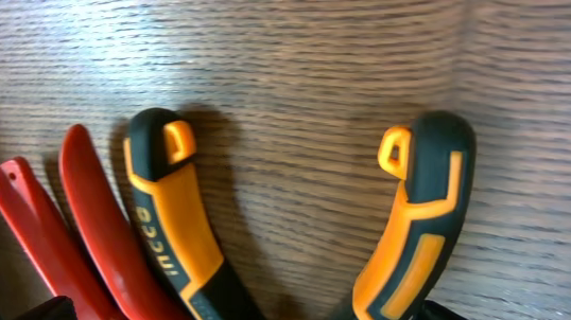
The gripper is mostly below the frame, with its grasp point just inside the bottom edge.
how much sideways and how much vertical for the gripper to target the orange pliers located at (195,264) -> 1.4 cm to the left, then 1.0 cm up
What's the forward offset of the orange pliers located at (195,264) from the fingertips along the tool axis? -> 1.0 cm
